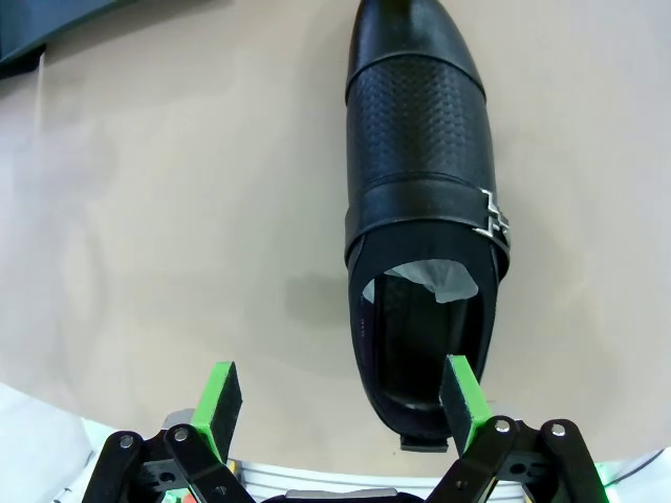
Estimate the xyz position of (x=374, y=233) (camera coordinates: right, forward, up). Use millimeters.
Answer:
(17, 168, 11)

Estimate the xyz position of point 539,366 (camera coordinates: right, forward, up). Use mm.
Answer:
(156, 254, -82)

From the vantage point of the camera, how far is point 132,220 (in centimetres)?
28.0

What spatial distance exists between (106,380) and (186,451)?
323 mm

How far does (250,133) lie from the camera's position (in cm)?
25.0

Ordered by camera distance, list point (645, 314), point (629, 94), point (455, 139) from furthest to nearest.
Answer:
point (645, 314), point (629, 94), point (455, 139)

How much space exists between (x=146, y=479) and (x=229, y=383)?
0.05 metres

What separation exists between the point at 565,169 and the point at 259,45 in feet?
0.75

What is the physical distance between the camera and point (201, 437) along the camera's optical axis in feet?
0.29

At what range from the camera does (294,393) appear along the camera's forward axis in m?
0.29

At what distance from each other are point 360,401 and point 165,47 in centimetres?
31.8

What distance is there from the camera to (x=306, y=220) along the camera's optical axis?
0.846 feet

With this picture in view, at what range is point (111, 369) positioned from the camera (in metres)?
0.32

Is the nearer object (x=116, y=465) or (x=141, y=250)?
(x=116, y=465)

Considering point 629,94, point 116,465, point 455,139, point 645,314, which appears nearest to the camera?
point 116,465

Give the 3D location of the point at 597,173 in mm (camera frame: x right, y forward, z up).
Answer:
(182, 217, 59)

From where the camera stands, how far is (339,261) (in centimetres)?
26.1

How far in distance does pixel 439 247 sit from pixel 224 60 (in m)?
0.20

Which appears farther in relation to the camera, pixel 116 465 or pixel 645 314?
pixel 645 314

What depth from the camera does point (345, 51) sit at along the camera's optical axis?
0.23m

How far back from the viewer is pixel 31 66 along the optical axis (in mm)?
260

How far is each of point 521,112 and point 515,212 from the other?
0.221 ft

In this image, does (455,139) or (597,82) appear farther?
(597,82)
